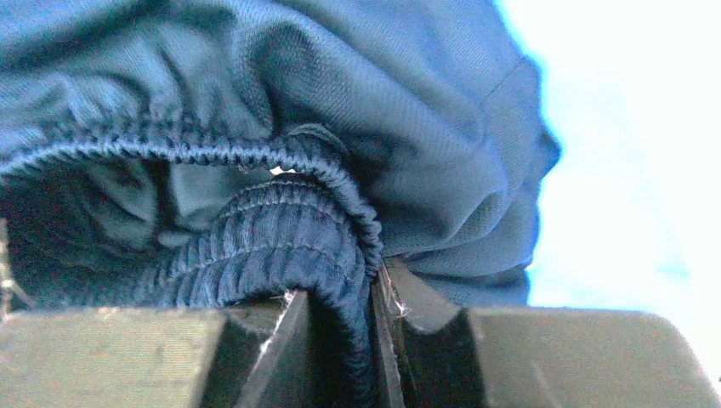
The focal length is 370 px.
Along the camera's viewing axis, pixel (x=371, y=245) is 11.2 centimeters out.
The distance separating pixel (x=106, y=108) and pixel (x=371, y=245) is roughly 8.9 centimeters.
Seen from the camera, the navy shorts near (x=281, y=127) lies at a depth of 12.0 centimeters.
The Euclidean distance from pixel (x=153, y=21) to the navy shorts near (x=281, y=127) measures 5.3 centimeters.
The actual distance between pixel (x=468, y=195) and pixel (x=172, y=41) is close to 11.0 centimeters.
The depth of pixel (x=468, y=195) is 12.8 centimeters.
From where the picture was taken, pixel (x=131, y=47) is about 11.5 centimeters away.
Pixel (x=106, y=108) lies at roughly 10.7 centimeters from the camera.
